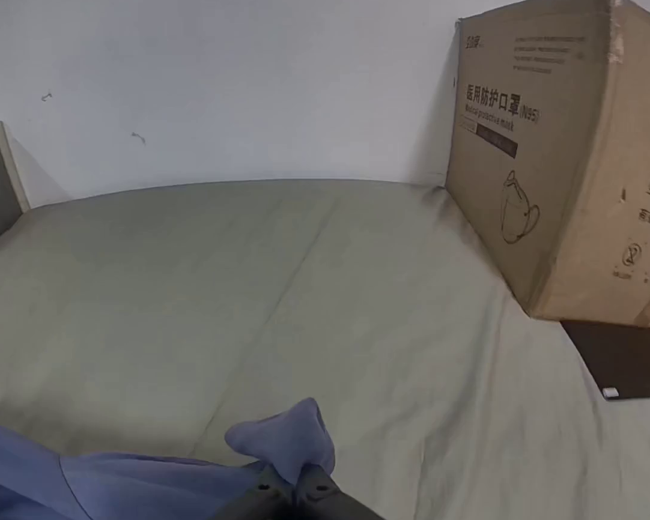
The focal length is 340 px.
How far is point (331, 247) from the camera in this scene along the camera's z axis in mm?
625

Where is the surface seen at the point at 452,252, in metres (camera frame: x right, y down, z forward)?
(0.244, -0.020, 0.632)

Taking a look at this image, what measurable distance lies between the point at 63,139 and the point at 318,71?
33.87 inches

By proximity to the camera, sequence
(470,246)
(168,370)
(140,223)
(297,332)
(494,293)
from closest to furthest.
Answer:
(168,370) → (297,332) → (494,293) → (470,246) → (140,223)

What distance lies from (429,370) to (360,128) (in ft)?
2.472

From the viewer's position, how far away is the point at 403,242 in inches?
25.82

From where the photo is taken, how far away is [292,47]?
0.821m

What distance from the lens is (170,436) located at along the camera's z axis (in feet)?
0.946

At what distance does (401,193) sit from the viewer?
35.44 inches

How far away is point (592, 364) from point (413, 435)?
0.318 meters

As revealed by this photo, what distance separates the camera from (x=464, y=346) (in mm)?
416

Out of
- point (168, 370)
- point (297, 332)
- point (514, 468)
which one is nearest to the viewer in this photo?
point (514, 468)

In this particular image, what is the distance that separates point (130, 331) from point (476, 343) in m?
0.478

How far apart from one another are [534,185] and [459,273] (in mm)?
200

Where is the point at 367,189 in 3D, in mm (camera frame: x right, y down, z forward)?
(115, -190, 908)

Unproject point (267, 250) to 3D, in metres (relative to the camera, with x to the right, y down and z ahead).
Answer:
(-0.103, -0.019, 0.614)

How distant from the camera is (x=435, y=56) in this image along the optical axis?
32.29 inches

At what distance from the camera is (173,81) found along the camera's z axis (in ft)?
2.804

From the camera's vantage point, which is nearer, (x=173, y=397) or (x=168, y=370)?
(x=173, y=397)

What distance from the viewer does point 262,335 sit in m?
0.422

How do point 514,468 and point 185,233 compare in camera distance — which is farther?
point 185,233

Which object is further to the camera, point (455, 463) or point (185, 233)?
point (185, 233)

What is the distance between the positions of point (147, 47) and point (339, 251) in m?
0.828
